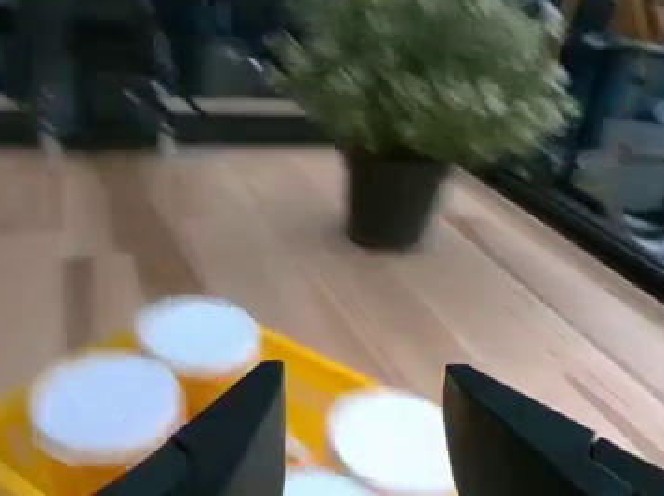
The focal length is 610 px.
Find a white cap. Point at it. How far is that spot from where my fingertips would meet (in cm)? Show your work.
Where the fingertips would meet: at (375, 384), depth ≈ 10.9 cm
White cap: at (105, 404), depth ≈ 18.7 cm
Ahead = object depth - fingertip depth = 18.7 - 10.9 = 7.8 cm
Right of the fingertips ≈ -7.6 cm
Down from the fingertips ≈ 1.9 cm
Straight-line distance = √(ahead² + right² + down²) = √(7.8² + (-7.6)² + 1.9²) = 11.1 cm
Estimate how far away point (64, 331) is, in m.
0.330
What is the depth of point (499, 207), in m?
0.576
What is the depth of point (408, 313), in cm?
39.1
